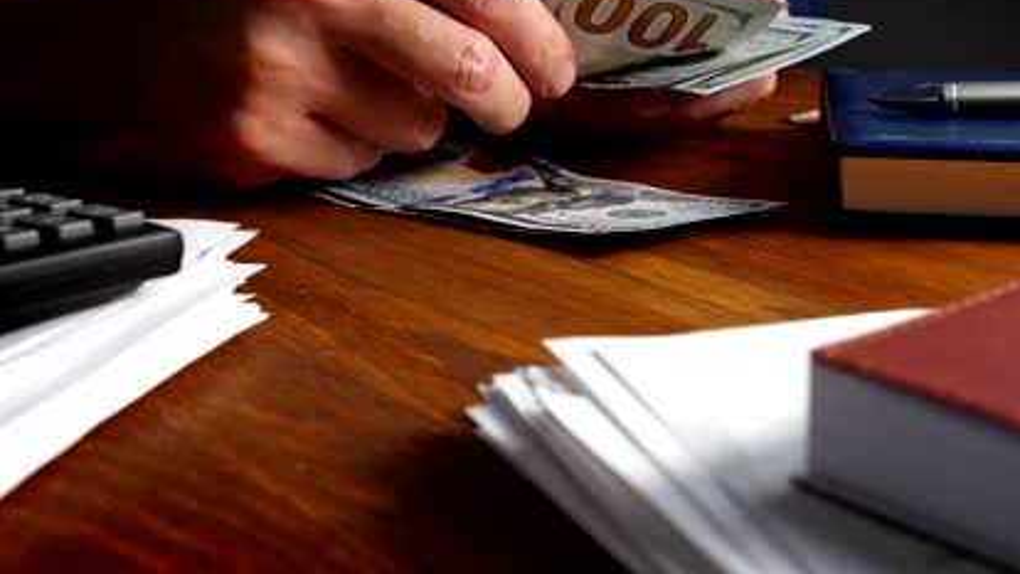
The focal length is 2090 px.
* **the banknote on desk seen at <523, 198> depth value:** 633 mm
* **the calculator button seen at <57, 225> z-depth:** 484 mm
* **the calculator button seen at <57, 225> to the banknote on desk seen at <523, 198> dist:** 182 mm
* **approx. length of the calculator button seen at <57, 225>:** 18 mm
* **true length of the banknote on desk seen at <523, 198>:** 141 mm
